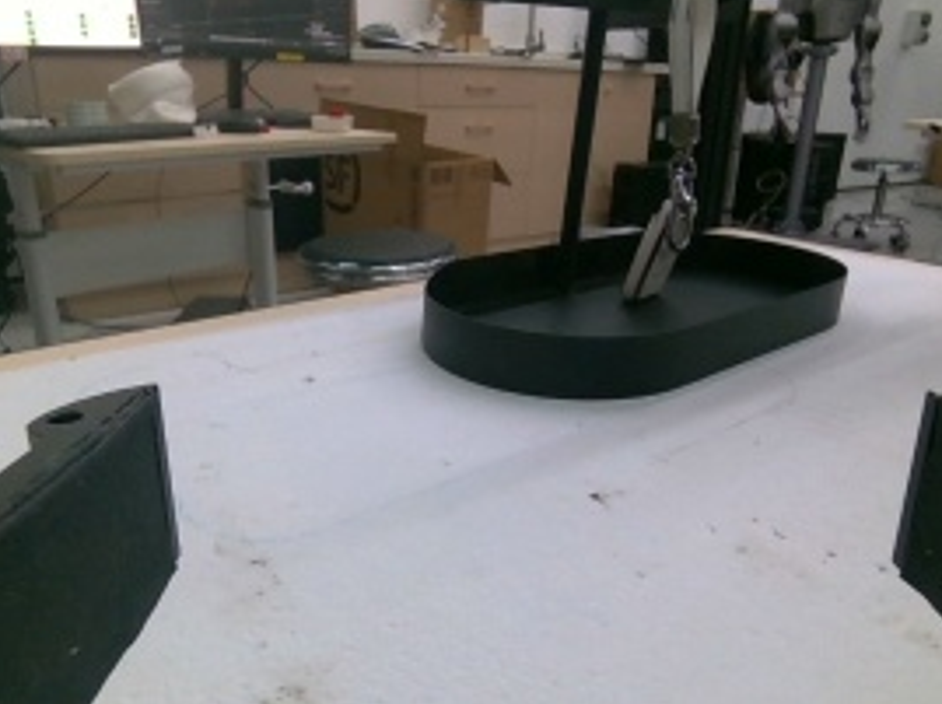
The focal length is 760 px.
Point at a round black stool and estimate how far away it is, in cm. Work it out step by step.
Location: (383, 257)
Edges: (307, 266), (454, 250)
Size in pixels = √((454 − 307)² + (266 − 250)²) = 148 px
Physical size ≈ 27.4 cm
Distance = focal length × physical size / size in pixels = 760 × 27.4 / 148 = 140.7 cm
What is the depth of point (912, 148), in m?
3.900
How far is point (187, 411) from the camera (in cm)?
32.1
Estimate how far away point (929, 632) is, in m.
0.203
